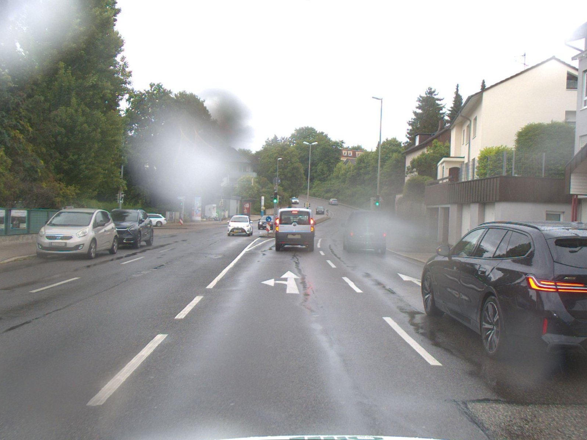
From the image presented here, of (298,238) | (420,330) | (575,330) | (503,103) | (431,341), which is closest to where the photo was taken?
(575,330)

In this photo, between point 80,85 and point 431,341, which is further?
point 80,85

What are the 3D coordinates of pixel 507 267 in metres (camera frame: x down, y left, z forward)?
(0.43, -2.02, 5.54)

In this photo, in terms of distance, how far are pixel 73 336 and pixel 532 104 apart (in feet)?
117

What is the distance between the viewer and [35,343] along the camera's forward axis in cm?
700

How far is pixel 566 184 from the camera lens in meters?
22.1

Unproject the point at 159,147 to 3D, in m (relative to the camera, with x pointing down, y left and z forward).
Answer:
(-8.63, 16.78, 74.37)

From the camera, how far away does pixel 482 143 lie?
3765 cm

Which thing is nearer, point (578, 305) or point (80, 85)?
point (578, 305)

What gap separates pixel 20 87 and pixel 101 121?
431cm

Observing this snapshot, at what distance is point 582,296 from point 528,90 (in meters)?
35.1

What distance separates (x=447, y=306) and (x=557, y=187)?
20995mm

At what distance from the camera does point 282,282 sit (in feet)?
45.0

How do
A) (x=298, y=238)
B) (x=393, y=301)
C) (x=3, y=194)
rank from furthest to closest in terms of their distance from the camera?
(x=298, y=238)
(x=3, y=194)
(x=393, y=301)

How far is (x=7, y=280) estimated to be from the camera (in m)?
13.3

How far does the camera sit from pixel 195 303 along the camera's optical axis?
34.3ft

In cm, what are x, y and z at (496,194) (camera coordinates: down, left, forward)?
(-112, -941, 2721)

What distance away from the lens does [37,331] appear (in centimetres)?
786

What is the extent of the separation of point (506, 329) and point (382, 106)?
135ft

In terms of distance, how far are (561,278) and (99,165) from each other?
28868 millimetres

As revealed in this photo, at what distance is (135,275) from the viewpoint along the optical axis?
49.5ft

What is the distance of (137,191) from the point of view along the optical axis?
2885 inches
